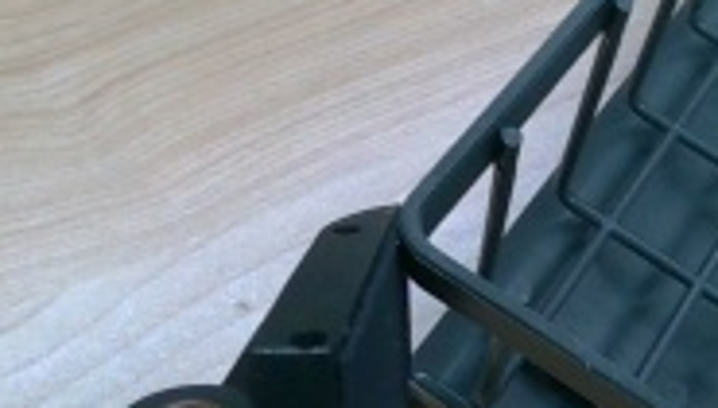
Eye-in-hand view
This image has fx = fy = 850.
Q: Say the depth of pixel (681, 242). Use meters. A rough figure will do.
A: Roughly 0.19 m
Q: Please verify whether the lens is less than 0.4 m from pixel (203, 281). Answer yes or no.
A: Yes
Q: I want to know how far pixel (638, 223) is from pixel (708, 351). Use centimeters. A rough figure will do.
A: Roughly 3 cm
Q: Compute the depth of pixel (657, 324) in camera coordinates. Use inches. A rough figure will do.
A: Roughly 7 in
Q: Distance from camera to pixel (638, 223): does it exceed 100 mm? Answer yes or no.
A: Yes
